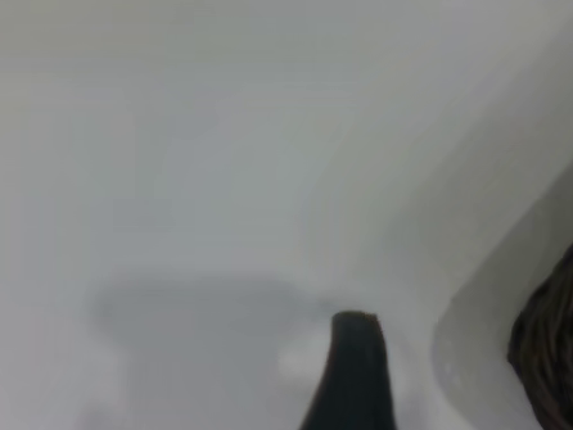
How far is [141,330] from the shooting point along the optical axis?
14.88 inches

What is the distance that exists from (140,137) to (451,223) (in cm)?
16.4

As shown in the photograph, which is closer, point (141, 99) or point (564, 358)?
point (564, 358)

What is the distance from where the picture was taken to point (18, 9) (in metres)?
0.412

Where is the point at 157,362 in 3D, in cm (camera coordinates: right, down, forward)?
(-6.1, 7.0, 37.5)

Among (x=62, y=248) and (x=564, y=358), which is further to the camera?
(x=62, y=248)

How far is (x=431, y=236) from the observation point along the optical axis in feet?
1.305

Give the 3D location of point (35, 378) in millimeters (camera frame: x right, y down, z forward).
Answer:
(-116, 76, 370)

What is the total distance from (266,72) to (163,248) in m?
0.108

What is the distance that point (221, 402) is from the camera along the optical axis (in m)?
0.373

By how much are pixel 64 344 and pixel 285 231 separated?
0.118m

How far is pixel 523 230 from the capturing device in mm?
402

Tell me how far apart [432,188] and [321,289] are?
0.256 feet

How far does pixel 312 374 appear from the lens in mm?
379

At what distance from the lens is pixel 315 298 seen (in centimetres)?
38.7

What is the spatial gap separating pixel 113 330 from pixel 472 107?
216 mm

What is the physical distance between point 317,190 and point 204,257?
66 millimetres

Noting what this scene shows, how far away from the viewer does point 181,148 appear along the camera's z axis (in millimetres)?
400

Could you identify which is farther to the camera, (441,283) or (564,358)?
(441,283)

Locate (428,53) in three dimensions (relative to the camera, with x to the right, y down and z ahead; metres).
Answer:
(0.076, -0.087, 0.421)

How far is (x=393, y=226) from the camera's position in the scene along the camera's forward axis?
0.398 metres
